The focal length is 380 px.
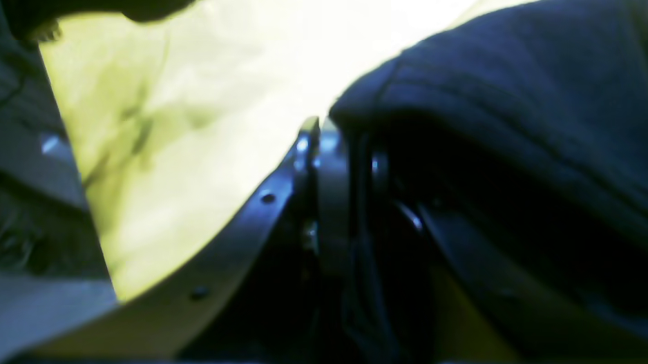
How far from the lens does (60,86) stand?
397 millimetres

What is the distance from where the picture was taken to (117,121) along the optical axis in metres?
0.35

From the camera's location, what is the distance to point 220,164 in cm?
29.0

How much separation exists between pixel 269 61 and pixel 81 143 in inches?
7.30

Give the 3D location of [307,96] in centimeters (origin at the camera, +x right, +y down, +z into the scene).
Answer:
(-1.2, -6.6, 28.9)

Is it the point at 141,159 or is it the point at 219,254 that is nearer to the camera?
the point at 219,254

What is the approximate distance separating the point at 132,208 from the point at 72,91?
0.17m

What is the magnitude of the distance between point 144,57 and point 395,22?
0.25 m

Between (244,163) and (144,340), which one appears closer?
(144,340)

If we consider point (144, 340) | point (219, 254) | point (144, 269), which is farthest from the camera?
point (144, 269)

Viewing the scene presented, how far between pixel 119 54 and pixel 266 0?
0.16m

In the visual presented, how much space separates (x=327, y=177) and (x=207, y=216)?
0.652 ft

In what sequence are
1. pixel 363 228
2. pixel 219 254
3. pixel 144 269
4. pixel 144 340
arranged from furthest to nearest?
pixel 144 269, pixel 363 228, pixel 219 254, pixel 144 340

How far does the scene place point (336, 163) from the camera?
9.4 cm

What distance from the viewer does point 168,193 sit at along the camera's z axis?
0.967 ft

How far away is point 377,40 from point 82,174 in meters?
0.27

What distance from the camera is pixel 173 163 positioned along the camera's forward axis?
0.30m

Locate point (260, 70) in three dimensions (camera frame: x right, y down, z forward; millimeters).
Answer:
(-53, -94, 316)

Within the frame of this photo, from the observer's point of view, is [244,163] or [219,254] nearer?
[219,254]

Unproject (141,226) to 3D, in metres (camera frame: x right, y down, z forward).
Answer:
(-0.133, 0.032, 0.290)

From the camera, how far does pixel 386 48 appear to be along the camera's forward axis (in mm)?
280

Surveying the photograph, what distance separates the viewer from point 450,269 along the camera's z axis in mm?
64

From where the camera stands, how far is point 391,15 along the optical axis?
11.46 inches
